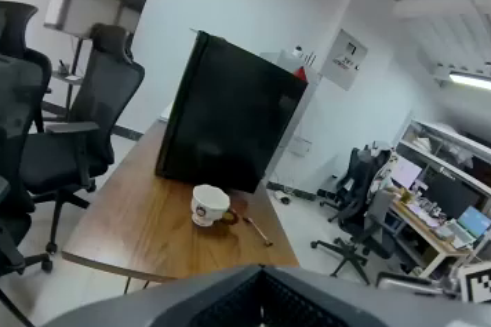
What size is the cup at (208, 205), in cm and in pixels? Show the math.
Physical size ≈ 10.3 cm
Edge pixels: (192, 207), (229, 203)
Size in pixels = √((229 − 192)² + (207 − 203)²) = 37 px
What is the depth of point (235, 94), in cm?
61.1
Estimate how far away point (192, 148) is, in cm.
65.9
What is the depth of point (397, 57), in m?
2.41
